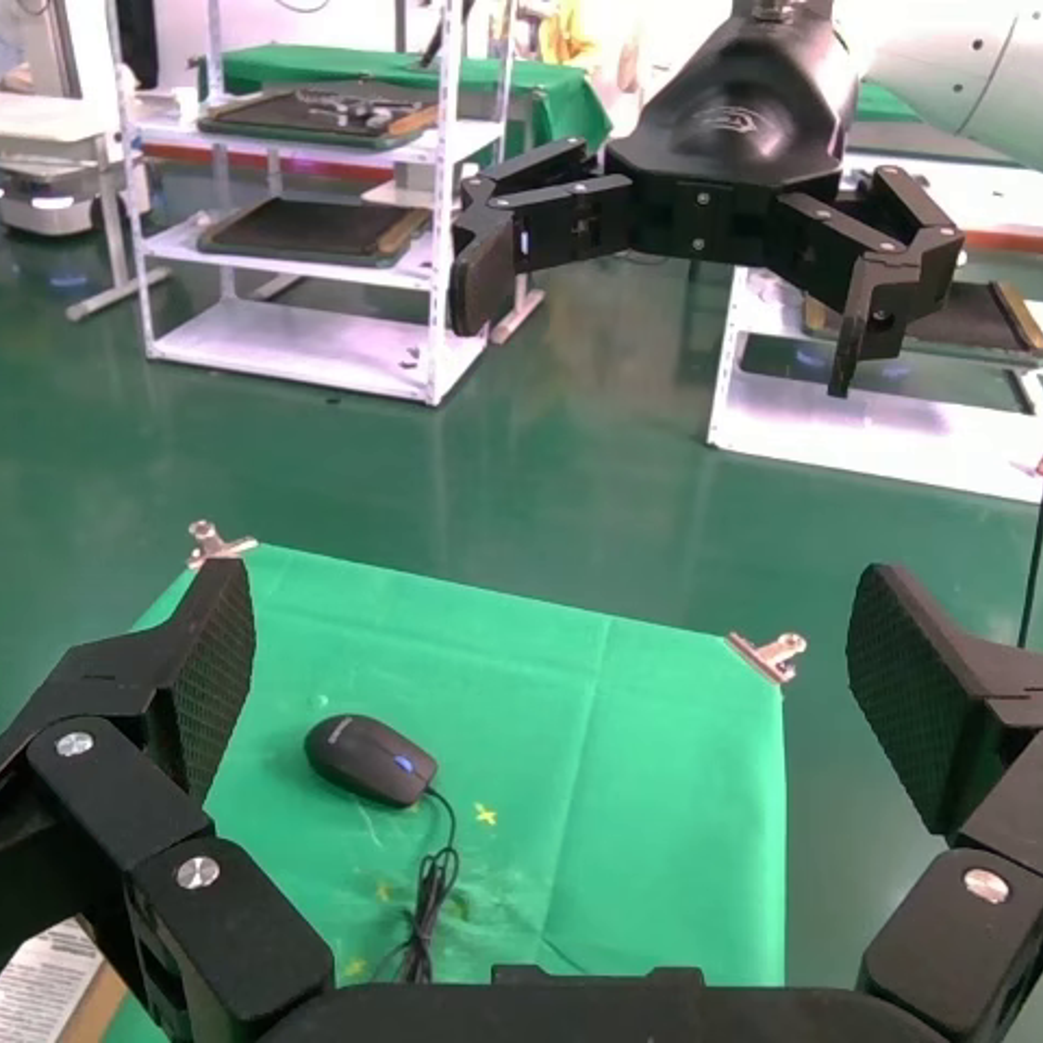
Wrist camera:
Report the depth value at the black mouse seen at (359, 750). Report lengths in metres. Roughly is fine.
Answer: It's roughly 0.72 m from the lens.
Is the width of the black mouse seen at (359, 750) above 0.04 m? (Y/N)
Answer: Y.
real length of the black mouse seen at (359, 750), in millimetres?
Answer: 99 mm, roughly.
